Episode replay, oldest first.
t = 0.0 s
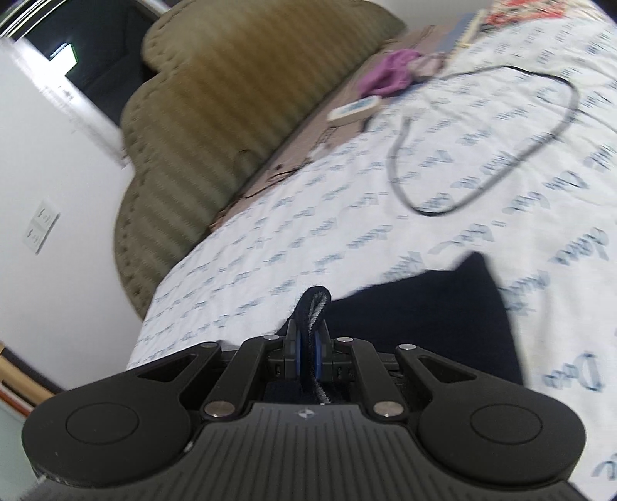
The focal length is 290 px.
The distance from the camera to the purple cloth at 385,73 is 66 centimeters.
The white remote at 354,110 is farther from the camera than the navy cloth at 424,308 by 49 centimeters.
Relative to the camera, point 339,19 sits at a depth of 110 centimeters.
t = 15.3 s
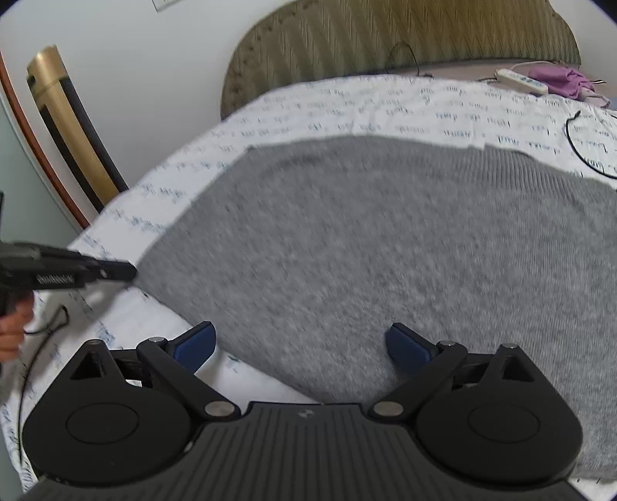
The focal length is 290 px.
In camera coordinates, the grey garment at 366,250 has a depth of 19 centimeters.
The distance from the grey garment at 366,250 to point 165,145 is 96 centimeters.
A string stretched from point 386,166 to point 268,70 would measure 77 centimeters.
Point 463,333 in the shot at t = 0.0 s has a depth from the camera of 16 centimeters.
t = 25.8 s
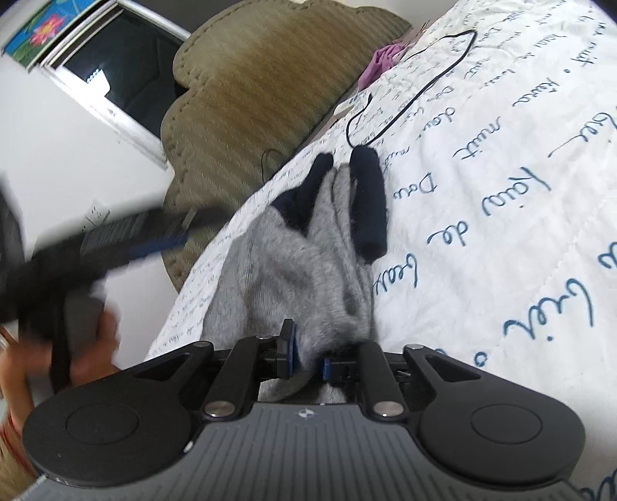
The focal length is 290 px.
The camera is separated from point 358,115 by 48 centimeters.
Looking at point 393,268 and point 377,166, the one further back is point 377,166.
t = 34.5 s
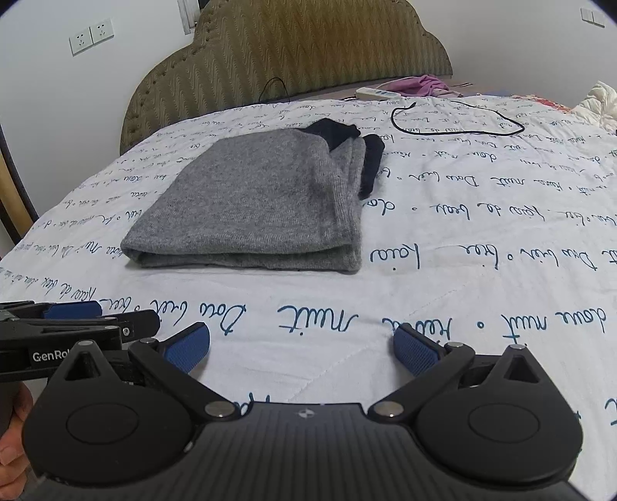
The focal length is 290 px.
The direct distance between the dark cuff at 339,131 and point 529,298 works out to 25 centimeters.
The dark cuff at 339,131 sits 30 centimeters from the camera.
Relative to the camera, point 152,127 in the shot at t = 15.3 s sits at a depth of 82 centimeters.
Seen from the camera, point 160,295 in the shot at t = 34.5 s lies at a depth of 20 centimeters.
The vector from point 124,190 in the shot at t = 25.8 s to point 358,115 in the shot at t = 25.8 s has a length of 99 centimeters.
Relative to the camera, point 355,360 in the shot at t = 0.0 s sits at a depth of 8 centimeters.
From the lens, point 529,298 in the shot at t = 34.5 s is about 14 centimeters away.
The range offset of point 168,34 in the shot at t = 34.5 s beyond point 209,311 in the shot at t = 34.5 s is 57 centimeters.
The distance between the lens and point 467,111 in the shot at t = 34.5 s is 51 centimeters.
